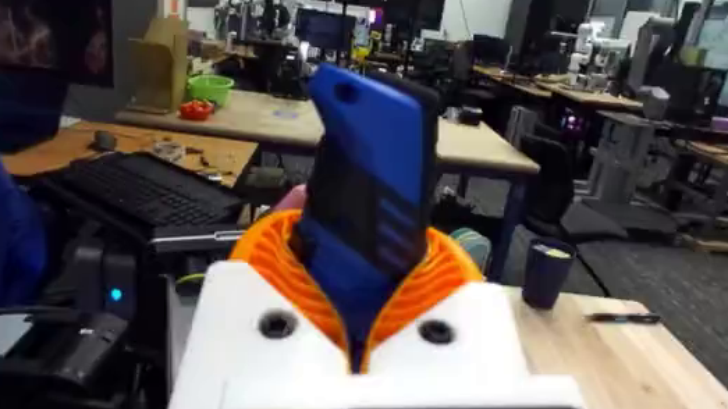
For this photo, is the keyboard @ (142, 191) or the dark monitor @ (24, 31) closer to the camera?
the keyboard
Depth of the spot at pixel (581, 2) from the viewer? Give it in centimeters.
599.2 cm
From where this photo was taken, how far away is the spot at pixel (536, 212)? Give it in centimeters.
248.9 cm
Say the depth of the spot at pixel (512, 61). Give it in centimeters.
558.7 cm
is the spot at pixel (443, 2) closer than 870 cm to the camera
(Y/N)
Y
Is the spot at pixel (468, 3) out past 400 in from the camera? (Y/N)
N
